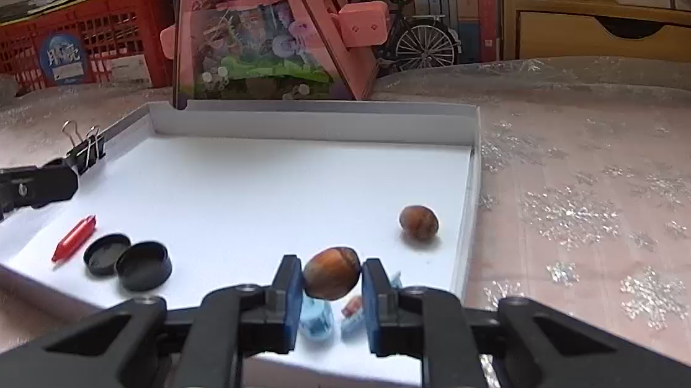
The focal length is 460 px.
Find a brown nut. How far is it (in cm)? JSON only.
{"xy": [420, 225], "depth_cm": 24.7}
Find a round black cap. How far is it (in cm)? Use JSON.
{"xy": [144, 264], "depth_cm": 24.5}
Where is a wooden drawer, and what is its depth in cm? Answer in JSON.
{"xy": [544, 35], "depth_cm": 40.2}
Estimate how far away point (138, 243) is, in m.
0.256
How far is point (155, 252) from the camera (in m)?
0.252
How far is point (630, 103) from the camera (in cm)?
36.6
